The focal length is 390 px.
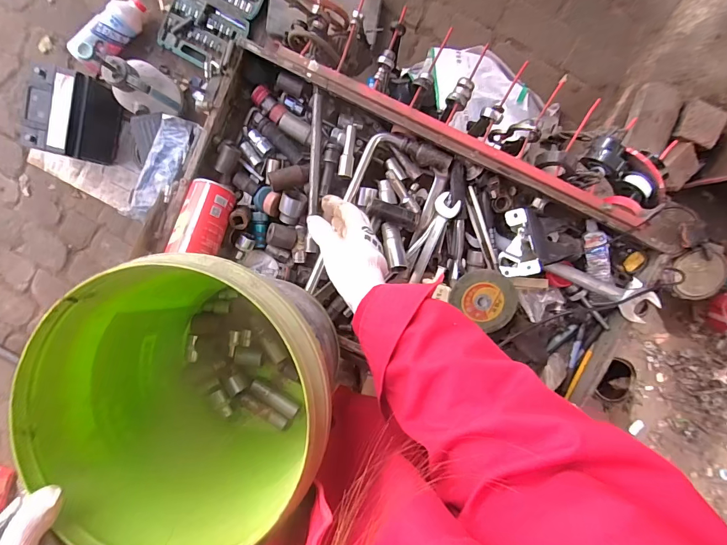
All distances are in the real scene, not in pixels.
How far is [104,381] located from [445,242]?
484 millimetres

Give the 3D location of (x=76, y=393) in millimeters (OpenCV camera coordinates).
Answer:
(-279, 118, 376)

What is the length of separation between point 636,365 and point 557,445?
4.196 feet

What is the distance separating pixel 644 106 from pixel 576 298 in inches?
30.04

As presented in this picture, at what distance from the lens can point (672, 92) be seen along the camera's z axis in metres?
1.072

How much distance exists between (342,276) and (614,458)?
0.286 metres

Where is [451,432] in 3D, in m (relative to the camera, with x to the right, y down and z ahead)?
(0.082, 0.150, 0.362)

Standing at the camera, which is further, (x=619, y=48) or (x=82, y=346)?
(x=619, y=48)

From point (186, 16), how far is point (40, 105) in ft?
1.561

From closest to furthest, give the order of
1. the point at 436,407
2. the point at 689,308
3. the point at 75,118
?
the point at 436,407 < the point at 75,118 < the point at 689,308

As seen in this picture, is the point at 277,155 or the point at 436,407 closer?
the point at 436,407

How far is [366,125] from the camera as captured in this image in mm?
594

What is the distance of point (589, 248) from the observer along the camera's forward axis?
0.583 metres

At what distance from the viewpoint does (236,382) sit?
54.5cm

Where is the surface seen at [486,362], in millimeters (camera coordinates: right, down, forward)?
(118, 86, 370)

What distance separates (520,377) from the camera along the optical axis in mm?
363

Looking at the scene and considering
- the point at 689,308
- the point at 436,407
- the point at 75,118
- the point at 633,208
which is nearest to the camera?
the point at 436,407

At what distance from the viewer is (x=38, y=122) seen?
1.049 m

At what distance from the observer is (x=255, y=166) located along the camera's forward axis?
1.926 feet

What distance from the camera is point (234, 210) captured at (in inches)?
22.47

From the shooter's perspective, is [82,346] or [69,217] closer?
[82,346]

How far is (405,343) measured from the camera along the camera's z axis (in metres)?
0.391

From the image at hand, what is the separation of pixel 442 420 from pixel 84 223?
4.383ft
